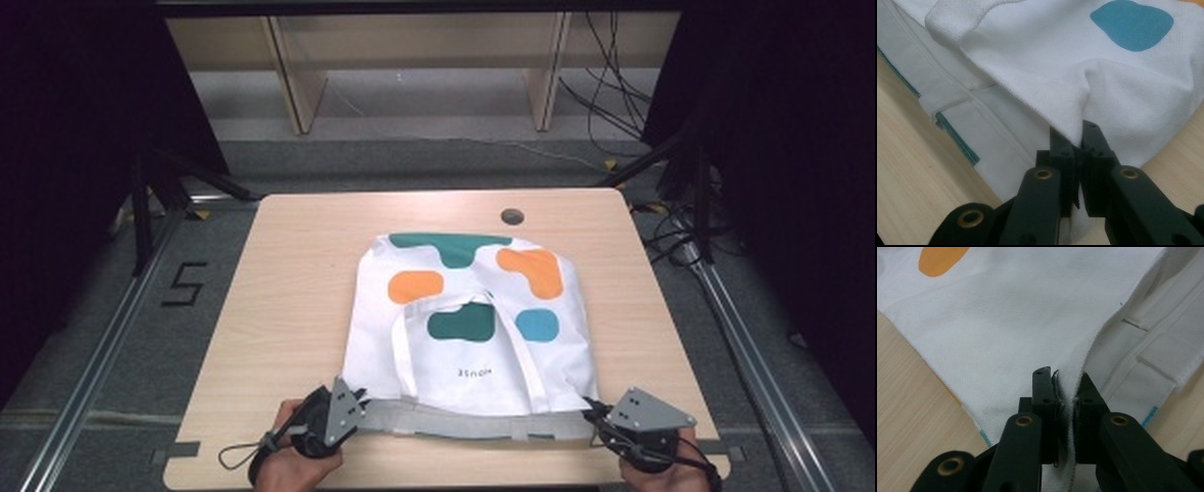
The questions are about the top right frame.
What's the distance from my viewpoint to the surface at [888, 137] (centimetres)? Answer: I'd say 15.7 cm.
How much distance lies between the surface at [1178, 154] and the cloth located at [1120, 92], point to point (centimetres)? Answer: The distance is about 8.8 cm.
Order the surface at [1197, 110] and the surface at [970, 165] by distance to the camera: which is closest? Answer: The nearer one is the surface at [970, 165].
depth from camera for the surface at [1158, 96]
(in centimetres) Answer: Depth: 15.2 cm.
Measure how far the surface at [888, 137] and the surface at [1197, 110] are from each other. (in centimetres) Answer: Roughly 27.3 cm in a straight line.
